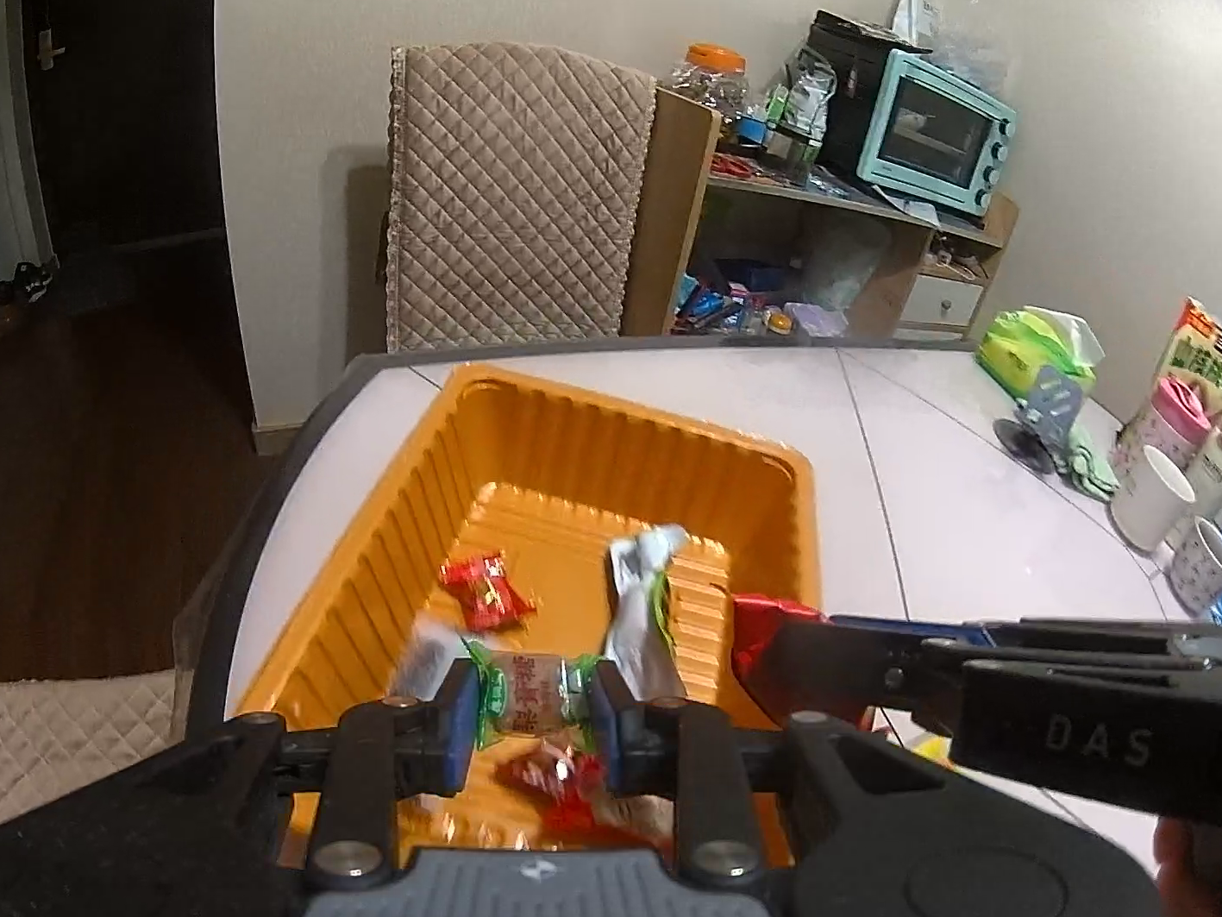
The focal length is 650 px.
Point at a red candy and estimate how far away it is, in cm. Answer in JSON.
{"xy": [487, 591], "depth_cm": 31.9}
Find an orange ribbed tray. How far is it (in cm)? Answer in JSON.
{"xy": [416, 524], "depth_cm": 31.5}
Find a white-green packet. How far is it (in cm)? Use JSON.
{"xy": [645, 611], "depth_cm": 30.7}
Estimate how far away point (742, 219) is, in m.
1.343
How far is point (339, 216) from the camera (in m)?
1.136
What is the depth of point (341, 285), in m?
1.250
